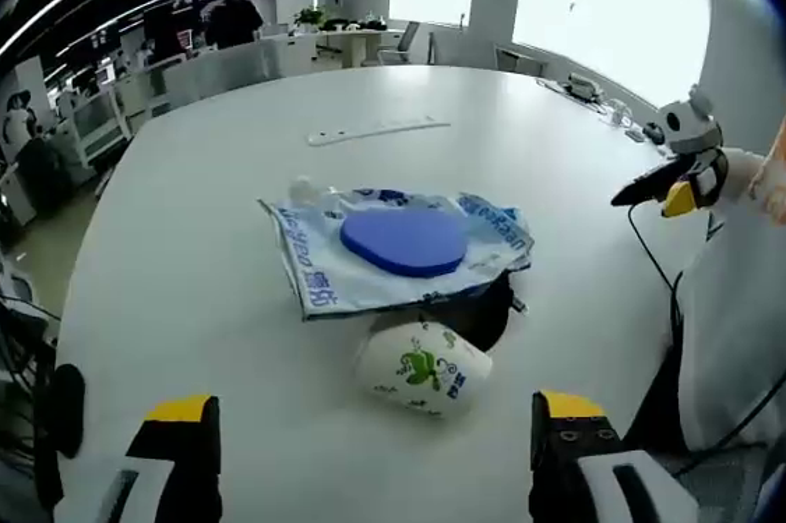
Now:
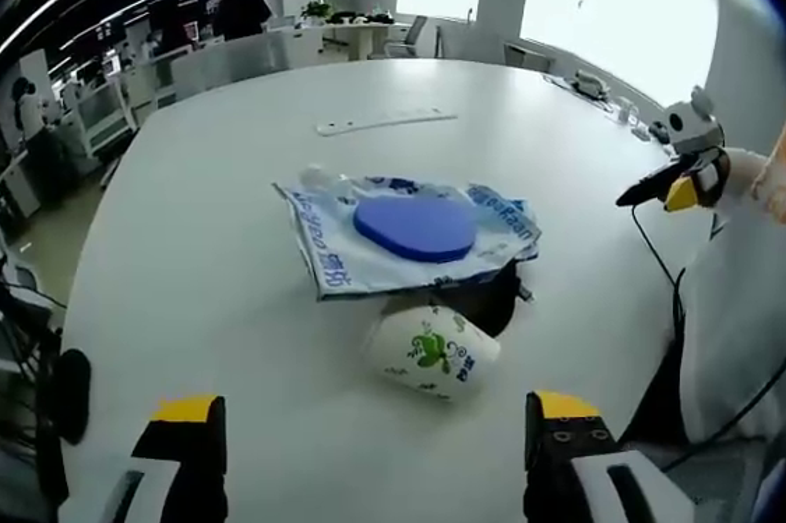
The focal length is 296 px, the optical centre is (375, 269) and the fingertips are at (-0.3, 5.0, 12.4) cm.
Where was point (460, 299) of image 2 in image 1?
[450, 313]
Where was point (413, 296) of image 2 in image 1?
[403, 312]
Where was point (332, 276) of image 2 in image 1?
[318, 295]
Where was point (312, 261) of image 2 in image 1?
[296, 280]
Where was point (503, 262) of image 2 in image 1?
[495, 274]
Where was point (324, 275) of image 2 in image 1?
[309, 295]
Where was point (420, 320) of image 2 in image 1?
[410, 336]
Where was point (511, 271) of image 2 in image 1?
[504, 282]
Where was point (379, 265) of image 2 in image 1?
[366, 282]
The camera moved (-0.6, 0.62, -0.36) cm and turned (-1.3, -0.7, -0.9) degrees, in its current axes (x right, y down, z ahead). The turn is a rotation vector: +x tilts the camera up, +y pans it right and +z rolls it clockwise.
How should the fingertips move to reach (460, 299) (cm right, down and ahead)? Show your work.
In image 1: (450, 313)
Lens distortion: small
With the camera's turn undone = (450, 313) rotated by (1.3, 0.7, 0.9) degrees = (453, 307)
Parallax in y = 307 - 299 = 8 px, too small to triangulate
Depth ~ 25.4 cm
Right of the camera ~ 7.5 cm
Down from the camera ~ 2.7 cm
From the fingertips = (right, down, depth) - fingertips = (7.5, 2.7, 25.4) - (-0.3, 5.0, 12.4) = (7.8, -2.3, 13.0) cm
Between the fingers? no
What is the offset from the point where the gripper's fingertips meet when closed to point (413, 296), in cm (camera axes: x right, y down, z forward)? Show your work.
In image 1: (403, 312)
Lens distortion: small
With the camera's turn undone = (403, 312) rotated by (1.3, 0.7, 0.9) degrees = (406, 306)
Parallax in y = 306 - 296 = 10 px
Pixels from centre = 306 - 269 = 37 px
Depth = (focal length * move down - pixels from centre * move ahead) / parallax = (296 * 0.62 - 37 * (-0.36)) / 10 = (183.52 - (-13.32)) / 10 = 196.84 / 10 = 19.7 cm
Right of the camera = (x - centre x) * depth / focal length = (413 - 375) * 19.7 / 296 = 2.5 cm
Down from the camera = (y - centre y) * depth / focal length = (296 - 269) * 19.7 / 296 = 1.8 cm
From the fingertips = (right, down, depth) - fingertips = (2.5, 1.8, 19.7) - (-0.3, 5.0, 12.4) = (2.8, -3.2, 7.3) cm
Between the fingers? no
